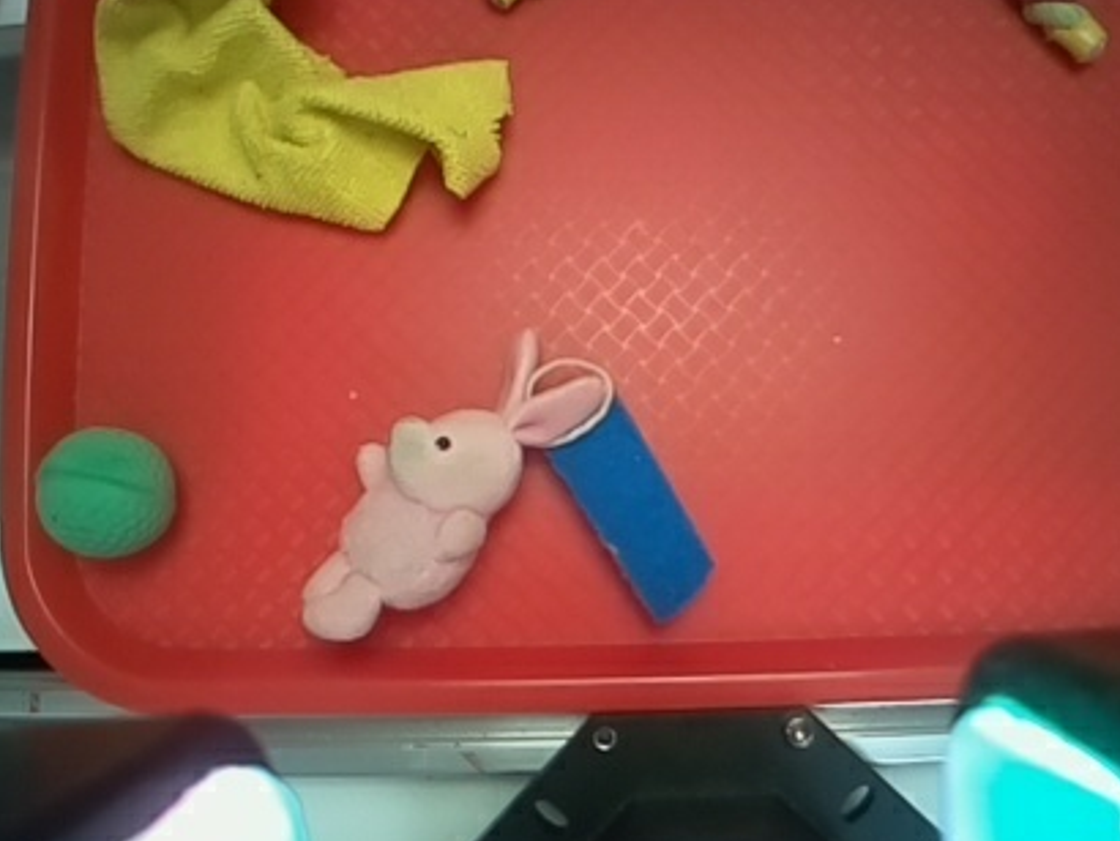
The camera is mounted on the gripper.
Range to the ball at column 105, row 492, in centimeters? roughly 25.0 cm
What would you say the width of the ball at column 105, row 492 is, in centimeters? roughly 3.8 cm
